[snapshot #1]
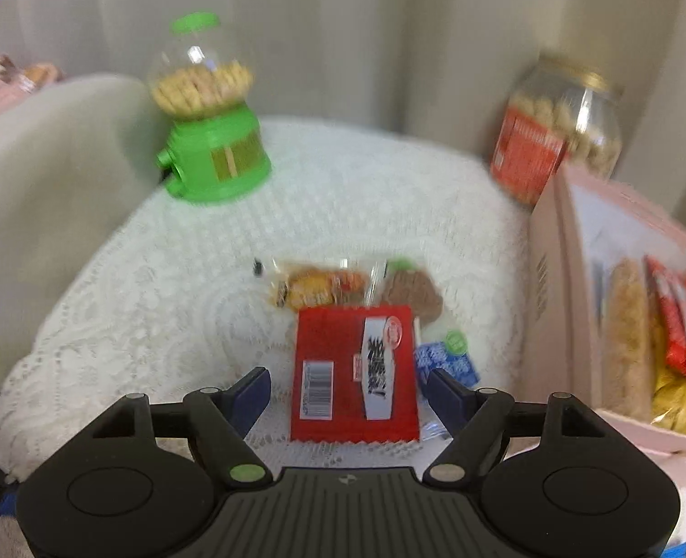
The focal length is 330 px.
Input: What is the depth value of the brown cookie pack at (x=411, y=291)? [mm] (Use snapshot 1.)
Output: Roughly 200 millimetres
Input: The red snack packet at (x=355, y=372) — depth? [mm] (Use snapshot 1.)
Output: Roughly 168 millimetres
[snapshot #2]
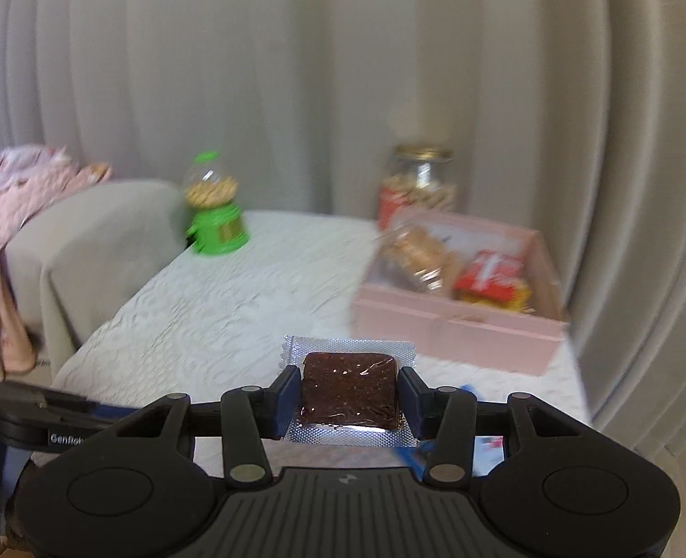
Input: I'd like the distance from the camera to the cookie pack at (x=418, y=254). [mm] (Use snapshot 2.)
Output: Roughly 352 millimetres
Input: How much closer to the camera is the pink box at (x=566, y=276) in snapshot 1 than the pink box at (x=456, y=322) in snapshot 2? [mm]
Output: 145 millimetres
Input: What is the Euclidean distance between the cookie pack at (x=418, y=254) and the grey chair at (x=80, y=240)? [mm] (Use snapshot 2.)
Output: Roughly 390 millimetres
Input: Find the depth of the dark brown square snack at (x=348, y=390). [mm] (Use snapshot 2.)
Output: Roughly 119 millimetres
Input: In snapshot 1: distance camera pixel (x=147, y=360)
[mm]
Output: Roughly 176 millimetres
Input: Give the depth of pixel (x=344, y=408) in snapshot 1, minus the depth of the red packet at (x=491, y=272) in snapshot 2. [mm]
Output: -201 millimetres
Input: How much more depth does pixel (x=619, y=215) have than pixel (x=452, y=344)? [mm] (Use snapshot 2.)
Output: Roughly 65 millimetres
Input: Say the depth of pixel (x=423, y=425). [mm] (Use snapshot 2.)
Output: Roughly 91 millimetres
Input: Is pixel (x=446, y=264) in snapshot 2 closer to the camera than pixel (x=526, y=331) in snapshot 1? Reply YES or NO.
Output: NO
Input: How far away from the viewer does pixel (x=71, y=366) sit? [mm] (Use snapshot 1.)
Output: Roughly 168 millimetres
